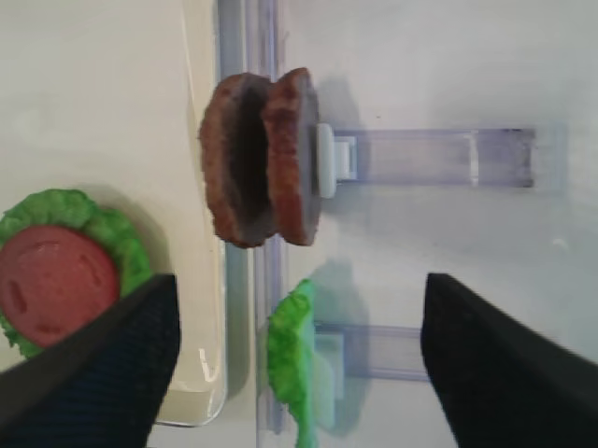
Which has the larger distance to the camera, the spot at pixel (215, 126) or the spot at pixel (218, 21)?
the spot at pixel (218, 21)
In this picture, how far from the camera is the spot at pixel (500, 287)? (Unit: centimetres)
roughly 28.0 cm
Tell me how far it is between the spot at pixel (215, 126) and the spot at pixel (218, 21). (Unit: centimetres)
roughly 11.5 cm
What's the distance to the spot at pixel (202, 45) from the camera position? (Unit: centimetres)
roughly 29.0 cm
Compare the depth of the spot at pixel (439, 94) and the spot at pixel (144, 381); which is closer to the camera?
the spot at pixel (144, 381)
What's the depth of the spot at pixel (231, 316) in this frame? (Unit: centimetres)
roughly 30.9 cm
